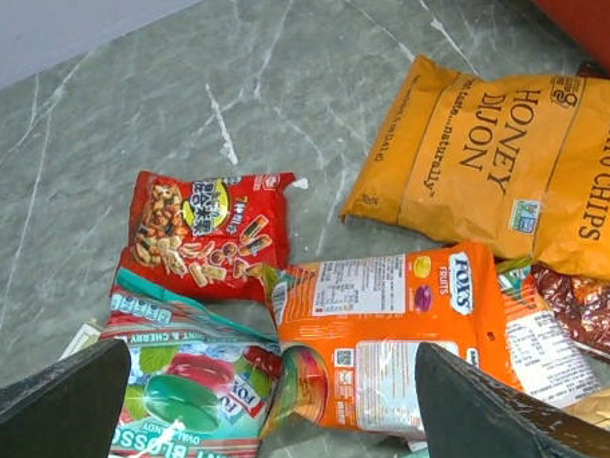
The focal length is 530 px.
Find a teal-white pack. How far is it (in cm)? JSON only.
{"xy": [204, 376], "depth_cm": 34.1}
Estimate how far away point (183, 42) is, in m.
0.539
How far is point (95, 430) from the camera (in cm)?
12.7
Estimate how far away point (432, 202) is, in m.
0.379
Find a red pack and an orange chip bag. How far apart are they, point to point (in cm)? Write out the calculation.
Red pack: at (204, 236), depth ≈ 40.8 cm
Orange chip bag: at (352, 319), depth ≈ 33.4 cm
Offset across the image ≈ 12.3 cm
Depth offset = 40.8 - 33.4 = 7.4 cm
Distance = sqrt(offset across the image^2 + depth offset^2) = sqrt(12.3^2 + 7.4^2) = 14.4 cm
